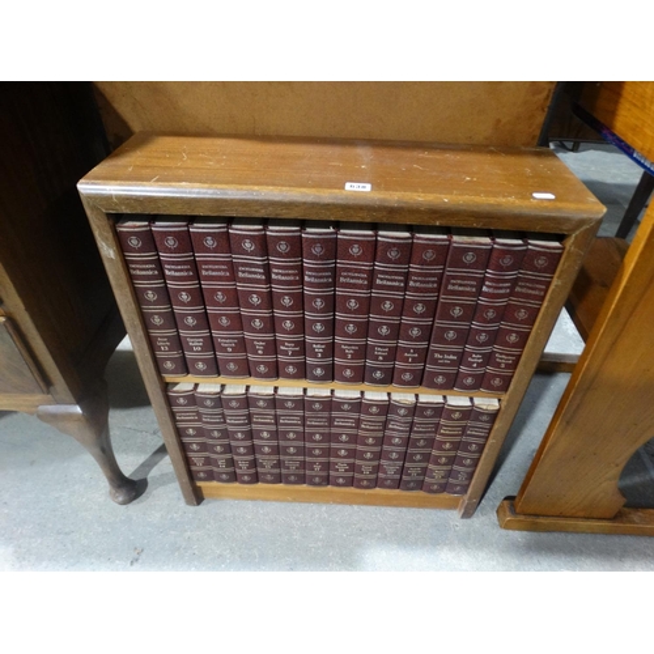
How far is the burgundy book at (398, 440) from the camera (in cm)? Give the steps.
Endpoints: (404, 393), (388, 489)
True span ≈ 19.3 cm
Span in pixels = √((404 - 388)² + (489 - 393)²) = 97 px
Focal length ≈ 470 px
Depth = focal length · true span / span in pixels = 470 · 19.3 / 97 = 93.5 cm
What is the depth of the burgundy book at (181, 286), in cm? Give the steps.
Endpoints: (168, 216), (200, 375)
True span ≈ 25.4 cm
Span in pixels = √((200 - 168)² + (375 - 216)²) = 162 px
Depth = focal length · true span / span in pixels = 470 · 25.4 / 162 = 73.7 cm
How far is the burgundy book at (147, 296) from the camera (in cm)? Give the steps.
Endpoints: (130, 216), (171, 375)
True span ≈ 25.7 cm
Span in pixels = √((171 - 130)² + (375 - 216)²) = 164 px
Depth = focal length · true span / span in pixels = 470 · 25.7 / 164 = 73.7 cm
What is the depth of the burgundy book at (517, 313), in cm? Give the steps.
Endpoints: (548, 234), (497, 392)
True span ≈ 25.4 cm
Span in pixels = √((548 - 497)² + (392 - 234)²) = 166 px
Depth = focal length · true span / span in pixels = 470 · 25.4 / 166 = 71.9 cm
